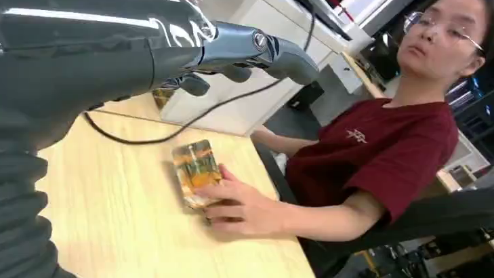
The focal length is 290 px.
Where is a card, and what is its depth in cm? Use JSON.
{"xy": [193, 158], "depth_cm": 37.9}
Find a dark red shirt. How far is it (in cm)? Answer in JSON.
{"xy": [357, 158], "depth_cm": 64.8}
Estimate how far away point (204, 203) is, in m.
0.388
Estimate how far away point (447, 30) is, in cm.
57.5
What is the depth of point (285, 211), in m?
0.440
